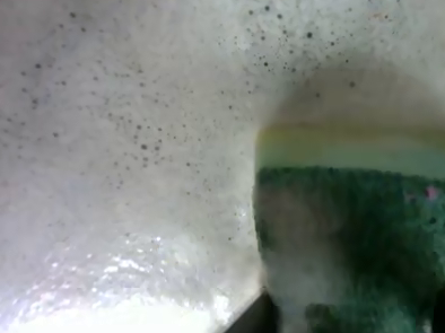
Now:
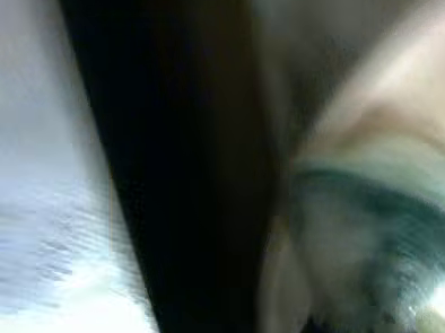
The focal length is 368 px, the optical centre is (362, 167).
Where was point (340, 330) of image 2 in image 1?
on the gripper
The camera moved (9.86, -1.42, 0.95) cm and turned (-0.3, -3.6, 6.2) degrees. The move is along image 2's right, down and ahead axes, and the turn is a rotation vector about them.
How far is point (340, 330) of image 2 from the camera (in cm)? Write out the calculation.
In image 1: it moves with the camera, so can't triangulate
Estimated depth ~ 6.7 cm
